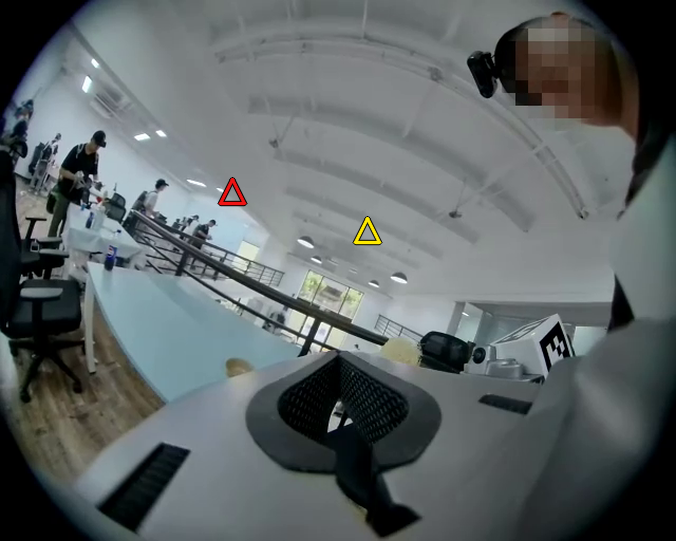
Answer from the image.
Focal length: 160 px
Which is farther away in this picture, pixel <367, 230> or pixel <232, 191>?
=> Pixel <367, 230>
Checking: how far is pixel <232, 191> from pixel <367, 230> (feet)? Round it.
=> 13 feet
